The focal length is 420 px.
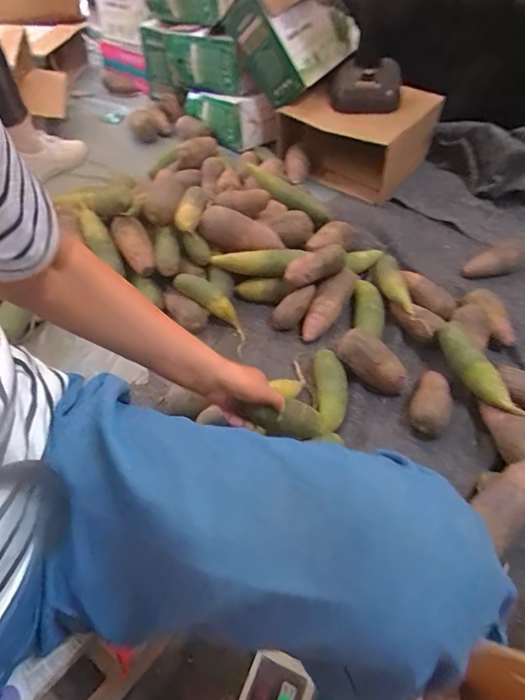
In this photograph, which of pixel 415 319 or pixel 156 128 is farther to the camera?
pixel 156 128

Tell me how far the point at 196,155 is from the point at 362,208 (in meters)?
0.506

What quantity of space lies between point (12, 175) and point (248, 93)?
122.0 centimetres

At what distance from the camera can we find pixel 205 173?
1.192 m

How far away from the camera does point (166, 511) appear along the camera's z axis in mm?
237

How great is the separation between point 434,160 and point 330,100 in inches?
16.39

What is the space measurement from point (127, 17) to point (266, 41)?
0.703 meters

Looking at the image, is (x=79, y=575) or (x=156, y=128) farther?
(x=156, y=128)

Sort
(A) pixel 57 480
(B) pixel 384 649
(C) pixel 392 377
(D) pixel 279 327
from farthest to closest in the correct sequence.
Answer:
(D) pixel 279 327
(C) pixel 392 377
(A) pixel 57 480
(B) pixel 384 649

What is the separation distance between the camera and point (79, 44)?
5.944 ft

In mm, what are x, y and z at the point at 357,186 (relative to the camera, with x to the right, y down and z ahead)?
(291, -499, 1296)

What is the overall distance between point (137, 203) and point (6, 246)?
0.746m

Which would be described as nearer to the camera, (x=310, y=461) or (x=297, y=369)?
(x=310, y=461)

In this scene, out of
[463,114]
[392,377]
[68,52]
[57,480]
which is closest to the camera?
[57,480]

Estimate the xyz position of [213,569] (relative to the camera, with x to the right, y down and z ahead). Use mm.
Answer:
(-25, 110, 213)

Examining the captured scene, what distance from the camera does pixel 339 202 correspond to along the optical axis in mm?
1232

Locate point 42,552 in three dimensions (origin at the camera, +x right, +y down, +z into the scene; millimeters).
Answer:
(-152, 139, 292)

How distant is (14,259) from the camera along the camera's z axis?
0.293m

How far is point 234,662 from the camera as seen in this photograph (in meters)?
0.525

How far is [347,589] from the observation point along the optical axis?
0.187 m

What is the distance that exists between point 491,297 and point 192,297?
0.626 metres

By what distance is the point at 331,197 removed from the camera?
125.3cm

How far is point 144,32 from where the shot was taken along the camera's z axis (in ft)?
4.492
